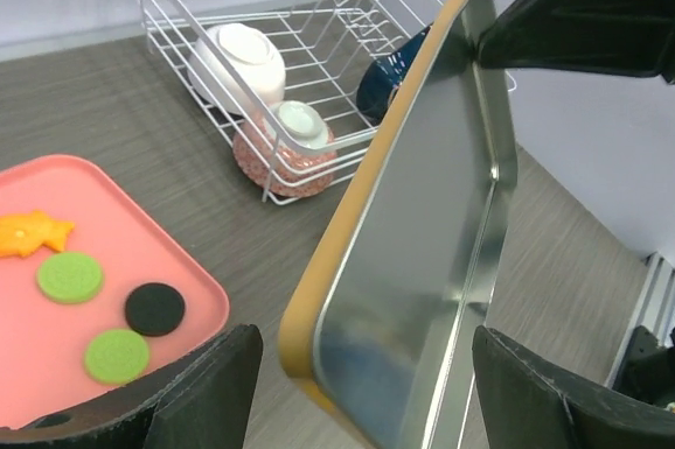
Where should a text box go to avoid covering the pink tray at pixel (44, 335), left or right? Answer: Right.
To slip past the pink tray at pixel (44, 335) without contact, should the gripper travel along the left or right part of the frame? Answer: Right.
